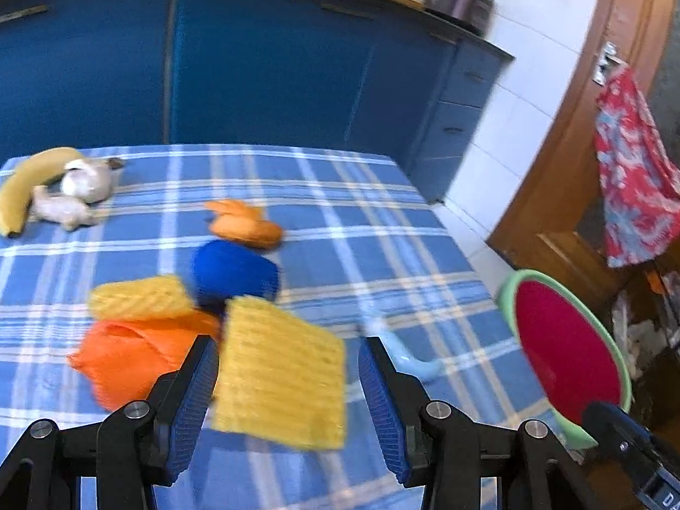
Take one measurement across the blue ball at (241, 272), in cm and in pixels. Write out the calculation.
Physical size ≈ 6.1 cm
Edge pixels: (193, 279), (278, 268)
Size in pixels = √((278 − 193)² + (279 − 268)²) = 86 px
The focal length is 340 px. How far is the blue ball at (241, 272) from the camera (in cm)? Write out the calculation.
Depth = focal length × physical size / size in pixels = 340 × 6.1 / 86 = 24.1 cm
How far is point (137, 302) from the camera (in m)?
0.16
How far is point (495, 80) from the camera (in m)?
1.07
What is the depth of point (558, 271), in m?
1.07
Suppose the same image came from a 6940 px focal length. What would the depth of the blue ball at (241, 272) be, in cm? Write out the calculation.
Depth = focal length × physical size / size in pixels = 6940 × 6.1 / 86 = 492.3 cm
